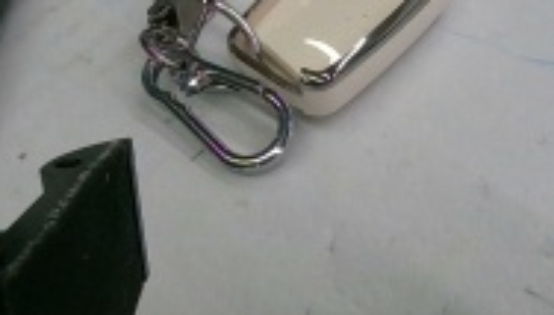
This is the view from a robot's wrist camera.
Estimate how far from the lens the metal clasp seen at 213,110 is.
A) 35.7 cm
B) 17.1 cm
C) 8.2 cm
B
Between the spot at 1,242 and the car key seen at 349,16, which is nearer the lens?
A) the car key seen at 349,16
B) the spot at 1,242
B
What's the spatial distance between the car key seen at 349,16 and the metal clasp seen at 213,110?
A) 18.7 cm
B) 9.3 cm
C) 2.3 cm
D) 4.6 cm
D
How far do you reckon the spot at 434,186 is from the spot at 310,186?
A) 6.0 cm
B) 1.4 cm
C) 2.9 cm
C
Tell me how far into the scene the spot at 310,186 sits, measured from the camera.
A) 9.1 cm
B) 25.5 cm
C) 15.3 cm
C
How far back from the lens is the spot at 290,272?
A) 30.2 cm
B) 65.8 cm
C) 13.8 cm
C
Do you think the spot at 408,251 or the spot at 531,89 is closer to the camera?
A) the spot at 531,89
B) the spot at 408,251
B
